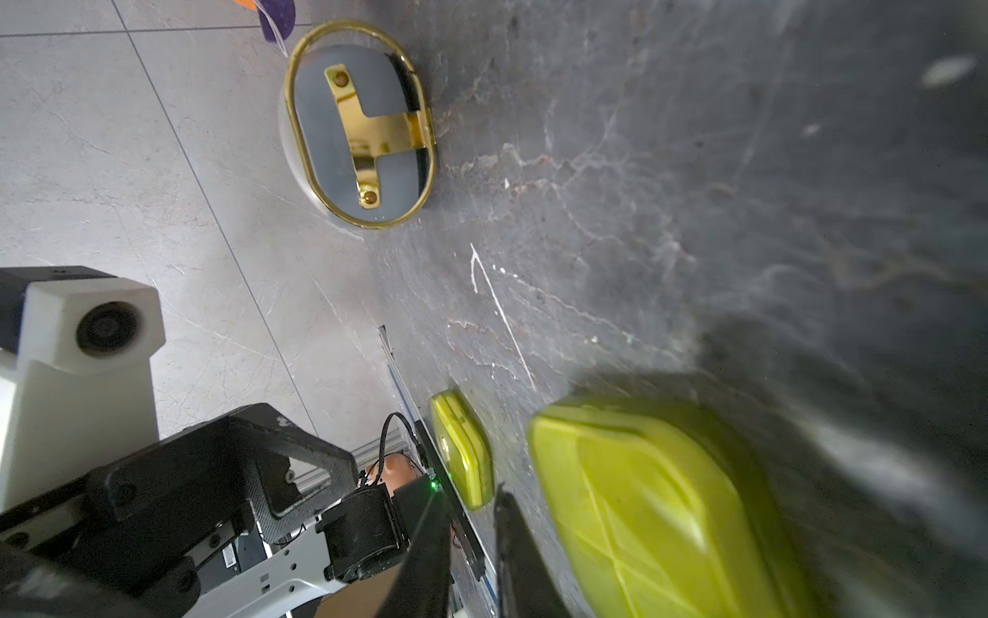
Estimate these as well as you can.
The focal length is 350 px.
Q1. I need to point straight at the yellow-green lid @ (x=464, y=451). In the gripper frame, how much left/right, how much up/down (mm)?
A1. left by 10 millimetres, down by 105 millimetres

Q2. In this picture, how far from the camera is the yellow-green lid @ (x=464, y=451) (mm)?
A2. 244 millimetres

